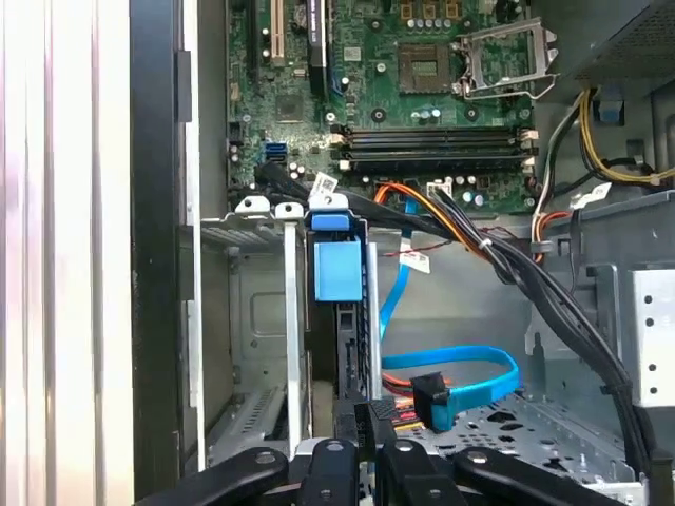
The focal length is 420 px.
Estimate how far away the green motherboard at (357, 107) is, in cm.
33.3
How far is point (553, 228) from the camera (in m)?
0.303
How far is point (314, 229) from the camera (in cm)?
17.8
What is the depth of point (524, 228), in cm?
33.0
